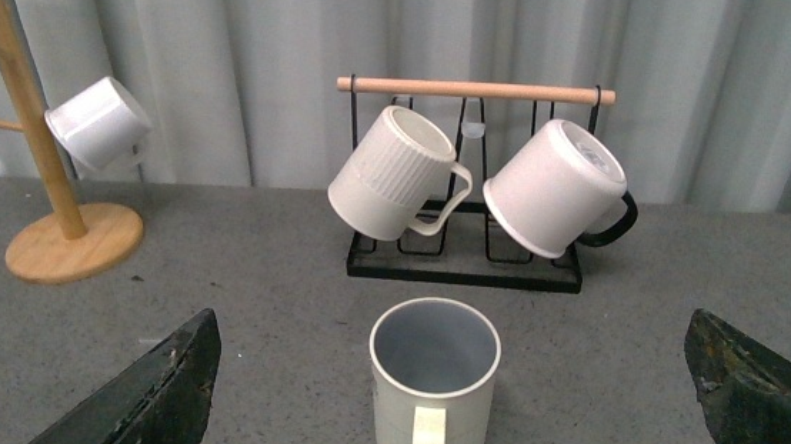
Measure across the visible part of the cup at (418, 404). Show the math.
Physical span: about 7.2 cm
Edge pixels: (374, 396), (488, 417)
Apparent span = sqrt((488 - 374)^2 + (417 - 396)^2) = 116 px
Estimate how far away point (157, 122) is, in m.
0.668
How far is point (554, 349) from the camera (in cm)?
47.7
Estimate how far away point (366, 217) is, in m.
0.496
